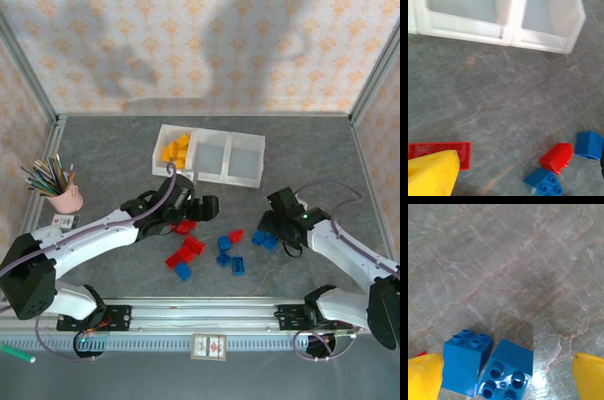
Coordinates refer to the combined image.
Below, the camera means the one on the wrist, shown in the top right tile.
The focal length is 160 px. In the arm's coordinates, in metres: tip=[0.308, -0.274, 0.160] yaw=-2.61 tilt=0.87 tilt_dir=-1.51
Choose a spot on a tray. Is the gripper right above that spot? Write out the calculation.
Tray: at (532, 39)
Going straight down, the gripper lands at: (479, 152)
Gap right in the image: about 0.062 m
Gap up in the image: about 0.173 m
Image right, in the arm's axes = (cos(yaw), sin(yaw)) = (cos(-2.61), sin(-2.61)) = (-0.862, -0.507)
Image up, in the arm's axes = (-sin(yaw), cos(yaw)) = (0.507, -0.862)
Move = gap right * image right + gap up * image up = 0.062 * (-0.862, -0.507) + 0.173 * (0.507, -0.862) = (0.034, -0.181) m
Goal = tip + move = (0.308, -0.274) + (0.034, -0.181) = (0.342, -0.455) m
Distance to move = sqrt(0.034^2 + (-0.181)^2) = 0.184 m
Lined up (within 0.02 m)? 0.184 >= 0.02, so no
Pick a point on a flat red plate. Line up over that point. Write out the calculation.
Flat red plate: at (440, 146)
Going straight down, the gripper lands at: (479, 152)
Gap right in the image: about -0.048 m
Gap up in the image: about 0.007 m
Image right, in the arm's axes = (cos(yaw), sin(yaw)) = (cos(-2.61), sin(-2.61)) = (-0.862, -0.507)
Image up, in the arm's axes = (-sin(yaw), cos(yaw)) = (0.507, -0.862)
Move = gap right * image right + gap up * image up = -0.048 * (-0.862, -0.507) + 0.007 * (0.507, -0.862) = (0.045, 0.018) m
Goal = tip + move = (0.308, -0.274) + (0.045, 0.018) = (0.353, -0.256) m
Distance to move = sqrt(0.045^2 + 0.018^2) = 0.048 m
Lined up before the move (within 0.02 m)? 0.048 >= 0.02, so no
